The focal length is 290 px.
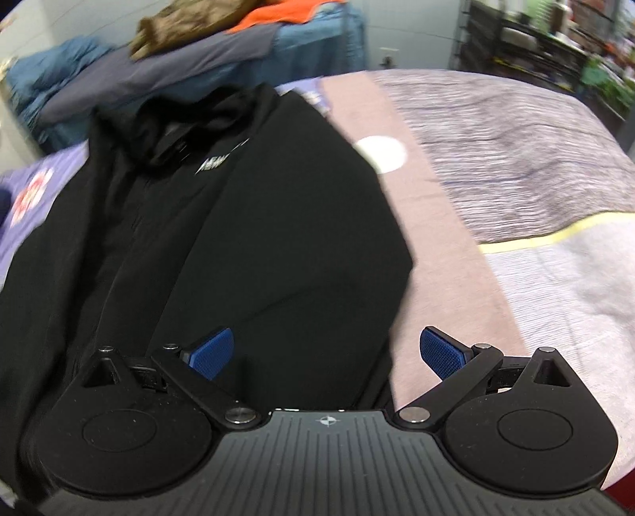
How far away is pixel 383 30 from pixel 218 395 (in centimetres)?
144.3

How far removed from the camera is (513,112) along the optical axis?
0.33 meters

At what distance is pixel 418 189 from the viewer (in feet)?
0.97

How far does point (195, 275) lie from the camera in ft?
0.69

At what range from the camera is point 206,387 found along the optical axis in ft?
0.21

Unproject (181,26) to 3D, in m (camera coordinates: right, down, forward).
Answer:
(-0.496, -0.774, 0.704)

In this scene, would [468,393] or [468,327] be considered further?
[468,327]

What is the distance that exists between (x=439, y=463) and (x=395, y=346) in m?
0.17

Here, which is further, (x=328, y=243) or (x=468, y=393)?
(x=328, y=243)

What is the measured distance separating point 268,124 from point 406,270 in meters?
0.23

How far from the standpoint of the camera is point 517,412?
4.9 centimetres

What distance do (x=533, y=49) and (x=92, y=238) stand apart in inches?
41.89

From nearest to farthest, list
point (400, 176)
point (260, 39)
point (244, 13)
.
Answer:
point (400, 176) < point (260, 39) < point (244, 13)

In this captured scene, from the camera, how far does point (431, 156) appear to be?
0.32 metres

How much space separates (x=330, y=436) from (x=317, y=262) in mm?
170

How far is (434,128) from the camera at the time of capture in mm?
352

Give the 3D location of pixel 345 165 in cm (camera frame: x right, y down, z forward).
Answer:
(1.9, -8.4, 27.7)

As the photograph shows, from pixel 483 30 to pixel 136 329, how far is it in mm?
1094

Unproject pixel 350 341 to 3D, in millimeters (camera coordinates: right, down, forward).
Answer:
(16, 56, 183)

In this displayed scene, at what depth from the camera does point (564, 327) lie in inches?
7.59

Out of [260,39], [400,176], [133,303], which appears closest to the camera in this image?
[133,303]

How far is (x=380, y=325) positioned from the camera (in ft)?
0.61

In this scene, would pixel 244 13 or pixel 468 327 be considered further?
pixel 244 13
